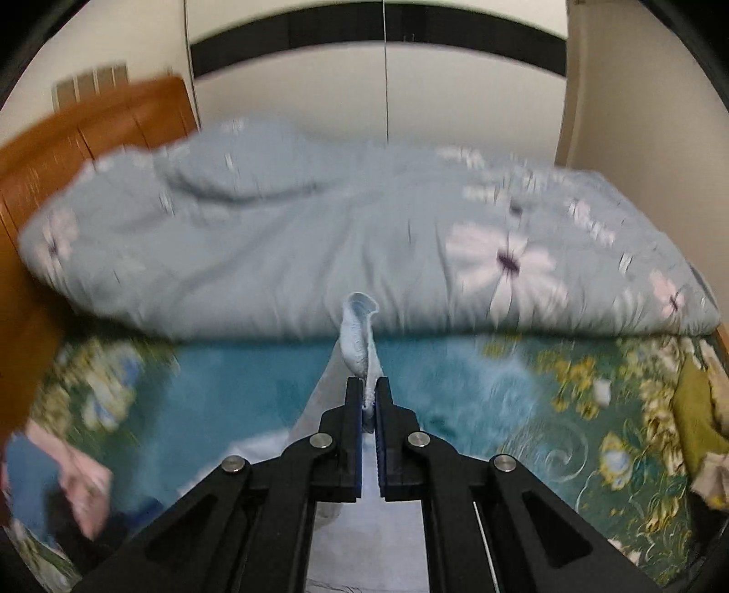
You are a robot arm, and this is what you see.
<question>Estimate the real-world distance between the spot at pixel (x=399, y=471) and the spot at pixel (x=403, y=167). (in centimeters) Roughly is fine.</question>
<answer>85 centimeters</answer>
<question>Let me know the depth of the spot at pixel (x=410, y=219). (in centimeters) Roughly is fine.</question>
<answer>49 centimeters</answer>
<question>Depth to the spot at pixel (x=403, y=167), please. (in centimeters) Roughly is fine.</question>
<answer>76 centimeters</answer>
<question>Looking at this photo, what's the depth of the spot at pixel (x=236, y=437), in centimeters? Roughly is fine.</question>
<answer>32 centimeters</answer>
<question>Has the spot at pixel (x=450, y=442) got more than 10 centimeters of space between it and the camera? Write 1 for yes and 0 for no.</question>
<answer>1</answer>
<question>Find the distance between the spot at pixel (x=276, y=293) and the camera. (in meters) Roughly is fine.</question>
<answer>0.41 meters</answer>
